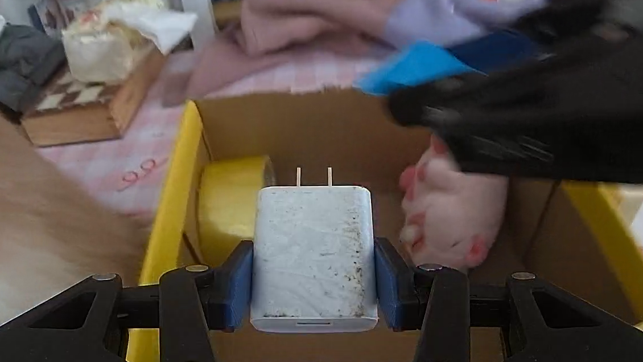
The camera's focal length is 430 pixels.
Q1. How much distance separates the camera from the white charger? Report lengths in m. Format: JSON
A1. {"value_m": 0.130}

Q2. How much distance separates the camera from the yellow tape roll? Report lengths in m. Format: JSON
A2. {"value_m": 0.275}

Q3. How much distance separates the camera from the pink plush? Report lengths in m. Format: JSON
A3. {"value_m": 0.264}

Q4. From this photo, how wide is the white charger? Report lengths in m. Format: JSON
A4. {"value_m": 0.039}

